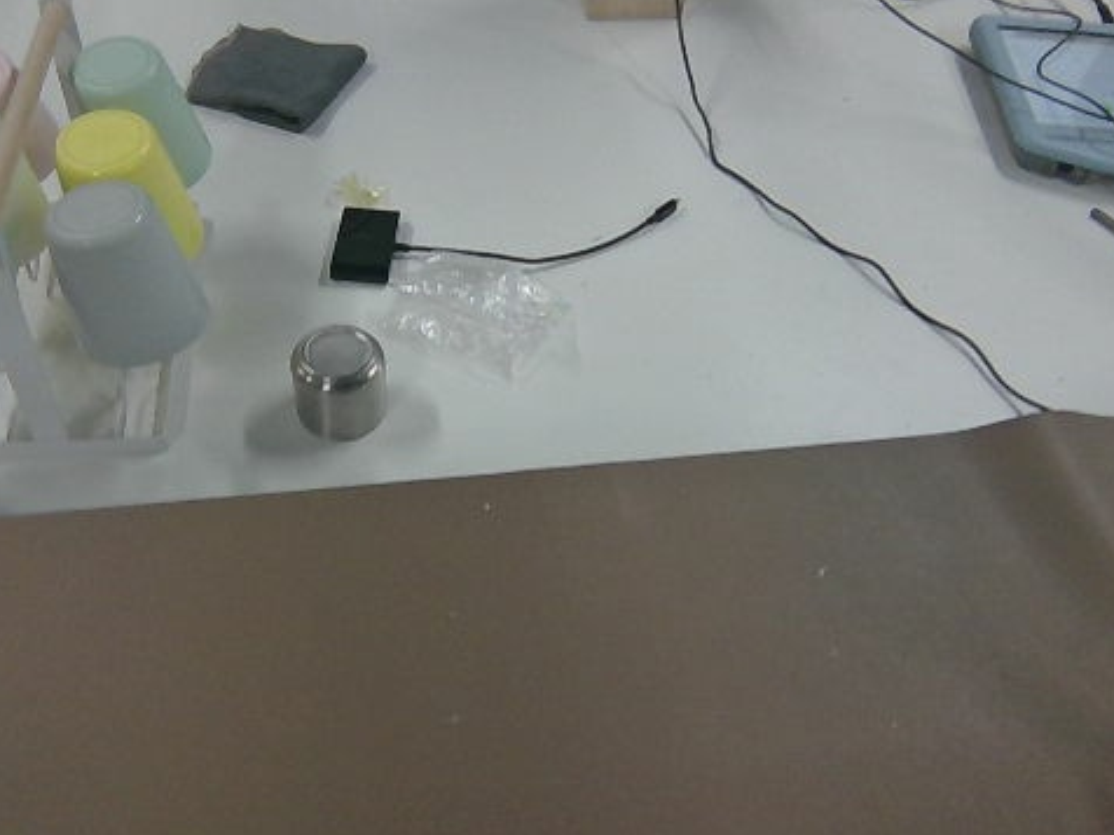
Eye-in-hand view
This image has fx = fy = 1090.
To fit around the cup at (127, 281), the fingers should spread 2.5 in.
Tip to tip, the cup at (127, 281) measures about 4.1 in.
